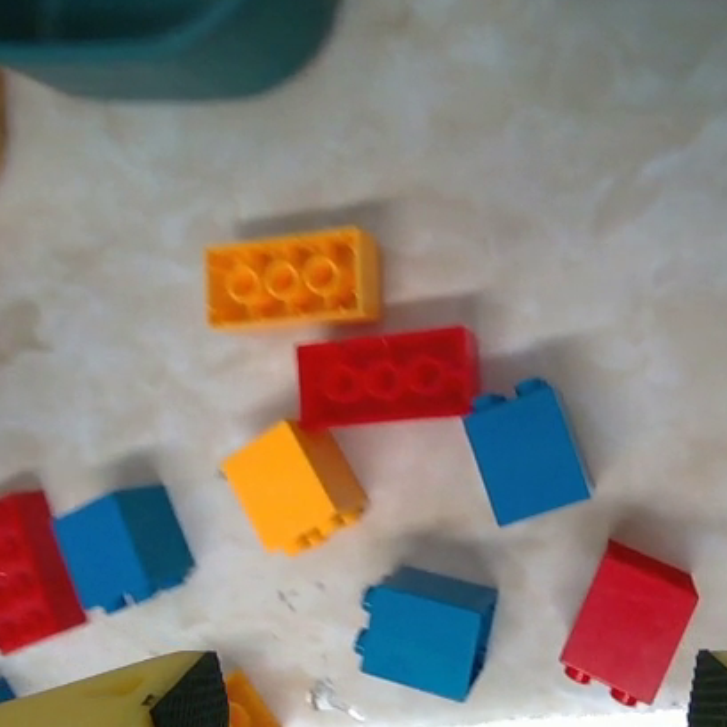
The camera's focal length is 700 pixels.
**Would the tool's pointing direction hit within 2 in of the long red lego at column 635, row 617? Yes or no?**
No.

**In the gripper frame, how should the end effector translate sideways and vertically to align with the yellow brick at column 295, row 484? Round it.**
2 in left and 2 in down.

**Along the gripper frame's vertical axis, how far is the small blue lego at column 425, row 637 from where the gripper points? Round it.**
4 in down.

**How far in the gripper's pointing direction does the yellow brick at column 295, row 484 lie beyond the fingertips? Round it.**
Approximately 6 in.

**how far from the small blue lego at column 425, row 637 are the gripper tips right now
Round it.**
Approximately 6 in.

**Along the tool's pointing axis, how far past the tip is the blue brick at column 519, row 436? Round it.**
Approximately 5 in.

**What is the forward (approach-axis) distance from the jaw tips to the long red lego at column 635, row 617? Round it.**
Approximately 4 in.

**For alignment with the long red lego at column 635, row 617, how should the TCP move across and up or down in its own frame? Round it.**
2 in right and 3 in down.

